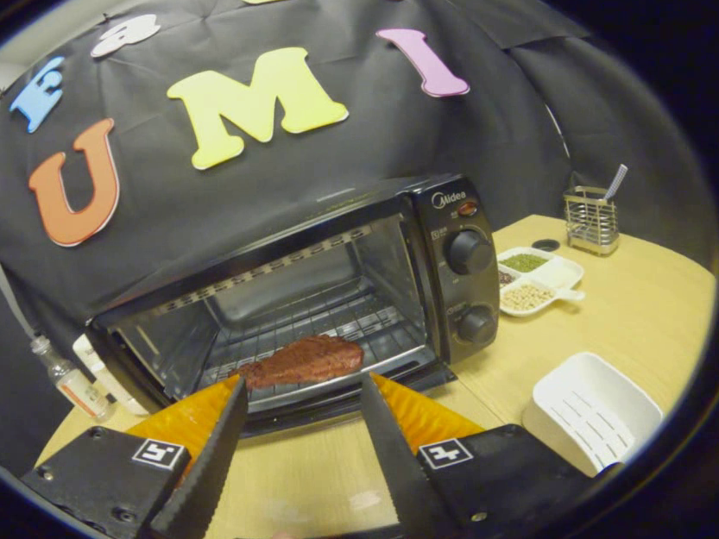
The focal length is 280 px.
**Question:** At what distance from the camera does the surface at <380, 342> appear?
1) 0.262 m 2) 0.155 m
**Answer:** 1) 0.262 m

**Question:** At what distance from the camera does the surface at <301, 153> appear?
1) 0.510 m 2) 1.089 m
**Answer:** 1) 0.510 m

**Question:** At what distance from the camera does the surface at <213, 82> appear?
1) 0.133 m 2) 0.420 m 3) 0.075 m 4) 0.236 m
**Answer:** 2) 0.420 m

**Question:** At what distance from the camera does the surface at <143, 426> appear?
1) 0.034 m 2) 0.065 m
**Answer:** 2) 0.065 m

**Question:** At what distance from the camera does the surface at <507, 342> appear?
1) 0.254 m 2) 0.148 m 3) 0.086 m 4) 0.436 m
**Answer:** 1) 0.254 m

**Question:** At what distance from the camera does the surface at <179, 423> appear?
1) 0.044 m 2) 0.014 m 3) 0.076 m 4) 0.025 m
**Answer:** 3) 0.076 m

